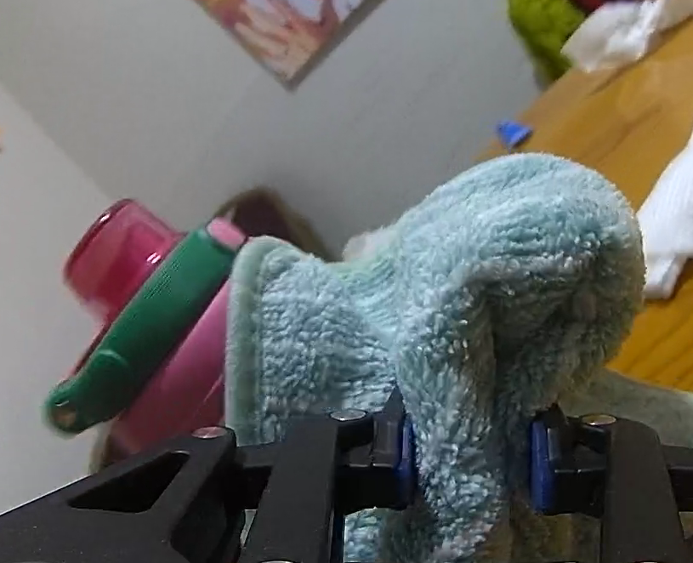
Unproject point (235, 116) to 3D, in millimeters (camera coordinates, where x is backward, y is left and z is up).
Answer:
(-2176, 402, 572)

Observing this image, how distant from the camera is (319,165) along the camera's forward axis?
217.7 cm

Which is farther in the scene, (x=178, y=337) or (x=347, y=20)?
(x=347, y=20)

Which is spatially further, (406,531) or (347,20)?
(347,20)

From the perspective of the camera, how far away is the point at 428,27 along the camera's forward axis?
1879 millimetres

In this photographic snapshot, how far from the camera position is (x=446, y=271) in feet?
0.330

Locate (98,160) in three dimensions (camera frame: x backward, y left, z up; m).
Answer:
(-2.388, 1.008, 0.468)

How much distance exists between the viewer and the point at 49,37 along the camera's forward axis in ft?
7.280

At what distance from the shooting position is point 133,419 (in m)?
0.185

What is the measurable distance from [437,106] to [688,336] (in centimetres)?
185.7

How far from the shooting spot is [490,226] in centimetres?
9.9

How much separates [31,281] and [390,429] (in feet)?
6.868

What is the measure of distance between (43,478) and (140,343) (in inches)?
65.35

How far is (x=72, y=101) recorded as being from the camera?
2.310 meters

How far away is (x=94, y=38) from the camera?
2.179 metres

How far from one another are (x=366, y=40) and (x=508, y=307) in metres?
2.004

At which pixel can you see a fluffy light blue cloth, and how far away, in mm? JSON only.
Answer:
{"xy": [508, 275], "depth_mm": 97}

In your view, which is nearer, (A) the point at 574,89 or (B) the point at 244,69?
(A) the point at 574,89
